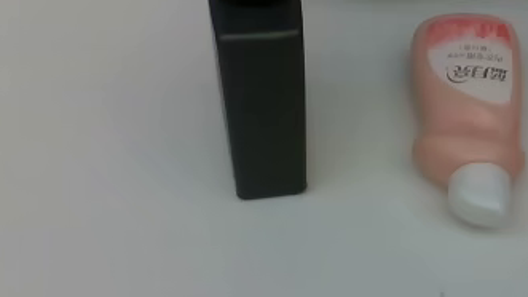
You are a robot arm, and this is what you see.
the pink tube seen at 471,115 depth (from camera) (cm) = 44.5
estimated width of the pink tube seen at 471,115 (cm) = 4.8
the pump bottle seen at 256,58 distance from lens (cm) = 37.4
